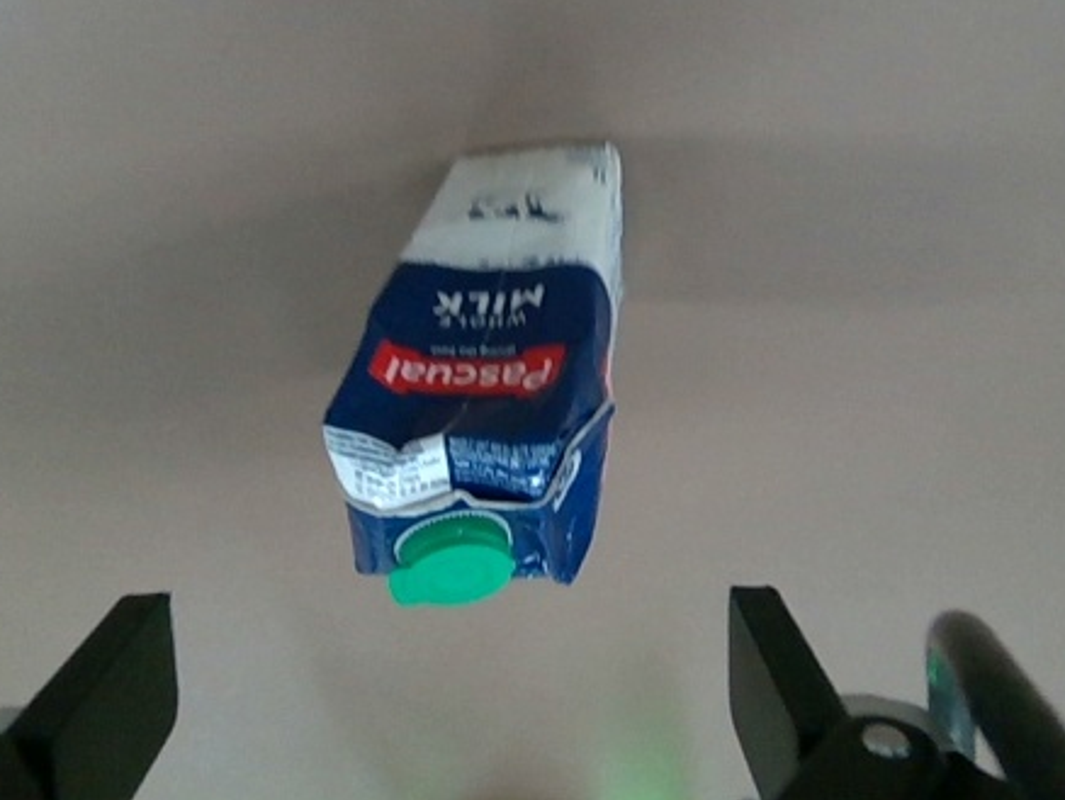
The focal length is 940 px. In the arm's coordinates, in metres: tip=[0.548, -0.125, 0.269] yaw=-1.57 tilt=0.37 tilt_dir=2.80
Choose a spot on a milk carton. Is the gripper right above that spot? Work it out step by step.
Milk carton: at (468, 417)
Spot straight below the gripper: (561, 119)
Error right in the image ≈ -0.011 m
Error up in the image ≈ -0.023 m
Image right, in the arm's axes = (cos(yaw), sin(yaw)) = (cos(-1.57), sin(-1.57)) = (0.001, -1.000)
Image up, in the arm's axes = (-sin(yaw), cos(yaw)) = (1.000, 0.001)
Move = error right × image right + error up × image up = -0.011 × (0.001, -1.000) + (-0.023) × (1.000, 0.001) = (-0.023, 0.011) m
New position = tip + move = (0.548, -0.125) + (-0.023, 0.011) = (0.525, -0.114) m
Length of the move = √((-0.023)² + 0.011²) = 0.025 m
Lined up (within 0.02 m)? 0.025 ≥ 0.02, so no
